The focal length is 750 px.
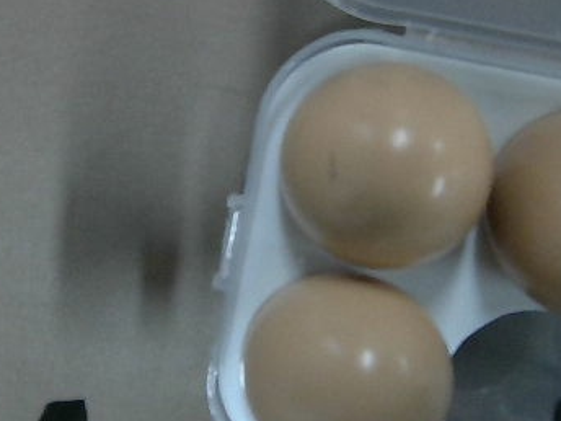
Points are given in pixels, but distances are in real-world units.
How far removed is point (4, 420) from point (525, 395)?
0.464 ft

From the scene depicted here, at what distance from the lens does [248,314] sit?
0.173m

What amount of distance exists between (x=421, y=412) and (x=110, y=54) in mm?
118

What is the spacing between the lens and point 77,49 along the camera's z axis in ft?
0.643

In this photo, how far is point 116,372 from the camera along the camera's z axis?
0.685 feet

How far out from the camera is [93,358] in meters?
0.208

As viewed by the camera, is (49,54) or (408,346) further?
(49,54)

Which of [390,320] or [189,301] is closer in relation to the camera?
[390,320]

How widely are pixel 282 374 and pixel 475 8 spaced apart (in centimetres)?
10.3

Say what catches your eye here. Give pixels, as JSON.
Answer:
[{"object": "clear egg box", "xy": [255, 403]}]

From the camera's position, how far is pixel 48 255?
20.4 centimetres

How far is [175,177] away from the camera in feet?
0.662

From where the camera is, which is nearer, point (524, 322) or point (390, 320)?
point (390, 320)

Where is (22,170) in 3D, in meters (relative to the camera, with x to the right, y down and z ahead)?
(-0.070, -0.011, 0.200)

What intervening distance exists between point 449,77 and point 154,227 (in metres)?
0.088

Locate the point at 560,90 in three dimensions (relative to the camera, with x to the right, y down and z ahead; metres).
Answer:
(0.060, -0.026, 0.165)

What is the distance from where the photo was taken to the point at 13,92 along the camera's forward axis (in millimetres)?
197

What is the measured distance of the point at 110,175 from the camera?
0.660 feet
